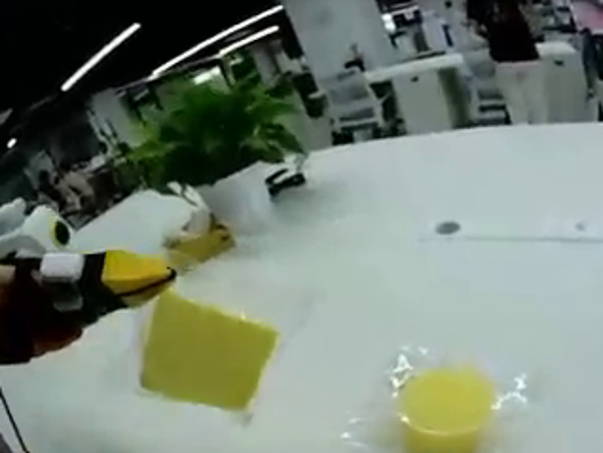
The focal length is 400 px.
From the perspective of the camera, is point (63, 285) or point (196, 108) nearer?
point (63, 285)

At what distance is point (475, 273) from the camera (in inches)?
18.50

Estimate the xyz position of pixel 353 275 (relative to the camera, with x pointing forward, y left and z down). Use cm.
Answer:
(56.0, -7.4, 6.8)

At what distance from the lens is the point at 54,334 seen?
10.58 inches

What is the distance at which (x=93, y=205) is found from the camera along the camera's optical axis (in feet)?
15.726

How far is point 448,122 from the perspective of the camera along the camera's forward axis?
2.989 metres

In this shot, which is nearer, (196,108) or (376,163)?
(196,108)

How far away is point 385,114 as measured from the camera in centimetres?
329.6

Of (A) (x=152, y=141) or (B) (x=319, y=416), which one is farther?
(A) (x=152, y=141)

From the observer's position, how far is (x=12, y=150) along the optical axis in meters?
4.308

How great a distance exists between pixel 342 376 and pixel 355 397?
0.035 m

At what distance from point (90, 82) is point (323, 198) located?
512.3 centimetres

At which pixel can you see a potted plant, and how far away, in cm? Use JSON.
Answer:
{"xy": [224, 141], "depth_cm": 75.9}

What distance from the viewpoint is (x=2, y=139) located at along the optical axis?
13.830ft

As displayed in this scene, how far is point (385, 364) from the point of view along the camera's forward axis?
383 mm

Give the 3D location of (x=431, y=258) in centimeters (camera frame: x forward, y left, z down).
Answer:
(53.5, -18.1, 3.9)

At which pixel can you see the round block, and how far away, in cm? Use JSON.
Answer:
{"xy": [450, 408], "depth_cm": 26.7}

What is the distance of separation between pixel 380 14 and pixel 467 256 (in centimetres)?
543.5

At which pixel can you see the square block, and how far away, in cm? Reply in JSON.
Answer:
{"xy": [205, 349], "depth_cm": 24.6}

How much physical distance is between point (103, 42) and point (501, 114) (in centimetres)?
454.2
